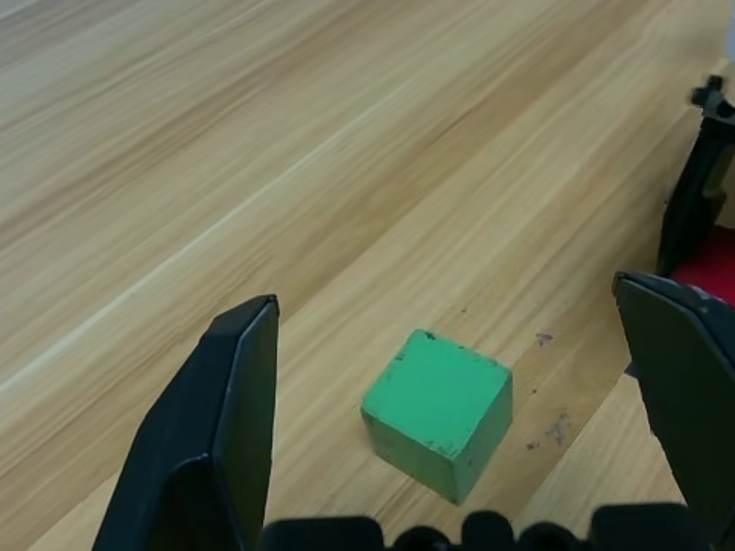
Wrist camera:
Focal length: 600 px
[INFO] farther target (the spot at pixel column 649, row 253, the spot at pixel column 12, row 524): the spot at pixel column 649, row 253
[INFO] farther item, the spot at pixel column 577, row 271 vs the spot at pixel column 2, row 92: the spot at pixel column 2, row 92
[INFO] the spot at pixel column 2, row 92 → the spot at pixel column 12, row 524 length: 0.336m
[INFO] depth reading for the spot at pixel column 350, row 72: 0.403m
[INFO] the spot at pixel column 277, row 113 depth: 0.384m
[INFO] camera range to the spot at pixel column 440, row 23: 0.431m
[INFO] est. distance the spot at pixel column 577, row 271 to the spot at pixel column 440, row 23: 0.239m
